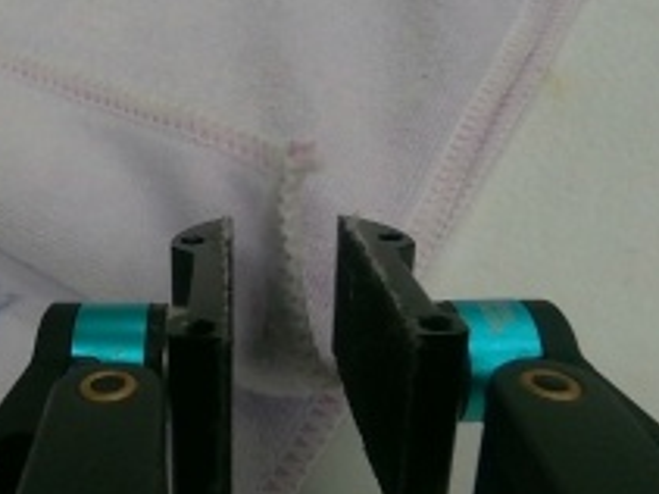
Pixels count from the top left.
How much distance separates the camera from the surface at x=207, y=98?
Measured from the camera, the surface at x=207, y=98 is 15 centimeters away.

Looking at this photo, what's the depth of the surface at x=242, y=251?
Seen from the camera, the surface at x=242, y=251 lies at a depth of 12 centimeters.

Could you check which is nearer to the camera, the surface at x=35, y=142 or the surface at x=410, y=433?
Between the surface at x=35, y=142 and the surface at x=410, y=433, the one closer to the camera is the surface at x=410, y=433.

What's the range from the camera to the surface at x=67, y=195?
Looking through the camera, the surface at x=67, y=195 is about 12 centimeters away.

What depth does the camera see the surface at x=67, y=79 at?
The surface at x=67, y=79 lies at roughly 16 centimeters from the camera.

In this image, is the surface at x=260, y=51 over 22 centimeters away from the camera?
no

